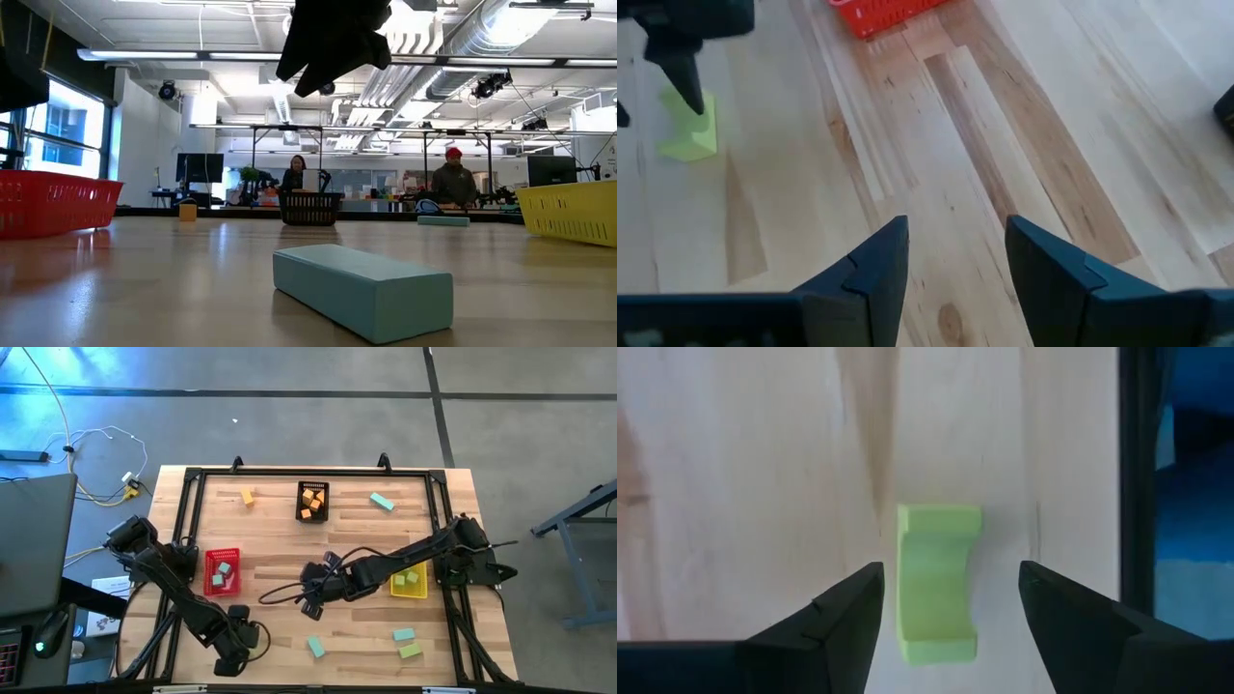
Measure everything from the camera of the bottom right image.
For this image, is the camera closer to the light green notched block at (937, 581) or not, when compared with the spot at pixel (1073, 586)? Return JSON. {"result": false}
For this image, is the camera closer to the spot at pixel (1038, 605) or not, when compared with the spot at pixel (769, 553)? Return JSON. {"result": true}
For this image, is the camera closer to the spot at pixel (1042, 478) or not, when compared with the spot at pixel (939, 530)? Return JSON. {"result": false}
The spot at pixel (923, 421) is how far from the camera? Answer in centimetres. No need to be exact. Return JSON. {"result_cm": 14}
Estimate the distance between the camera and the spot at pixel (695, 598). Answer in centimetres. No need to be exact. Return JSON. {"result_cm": 13}
